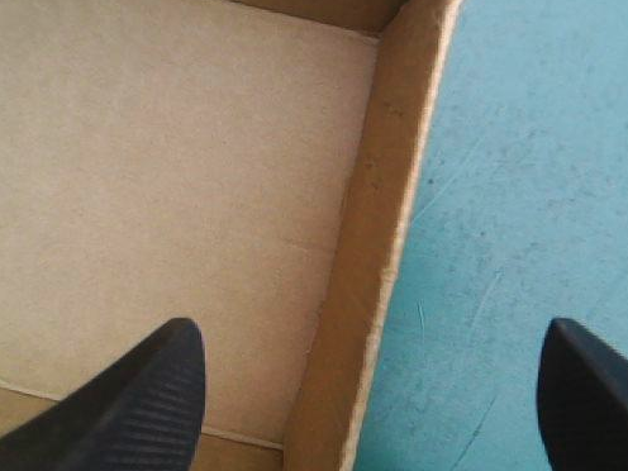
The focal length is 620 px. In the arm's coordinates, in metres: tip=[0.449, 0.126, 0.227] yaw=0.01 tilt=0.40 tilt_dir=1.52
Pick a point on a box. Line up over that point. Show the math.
Box: pixel (150, 138)
Where the gripper would land: (363, 332)
Error right in the picture: about -0.087 m
Error up in the picture: about 0.061 m
Picture right, in the arm's axes = (cos(yaw), sin(yaw)) = (cos(0.01), sin(0.01)) = (1.000, 0.010)
Picture up, in the arm's axes = (-sin(yaw), cos(yaw)) = (-0.010, 1.000)
Move = error right * picture right + error up * picture up = -0.087 * (1.000, 0.010) + 0.061 * (-0.010, 1.000) = (-0.088, 0.060) m
Target = tip + move = (0.449, 0.126) + (-0.088, 0.060) = (0.361, 0.186) m
Distance to move = sqrt((-0.088)^2 + 0.060^2) = 0.107 m
Lined up before moving (within 0.02 m)? 0.107 >= 0.02, so no
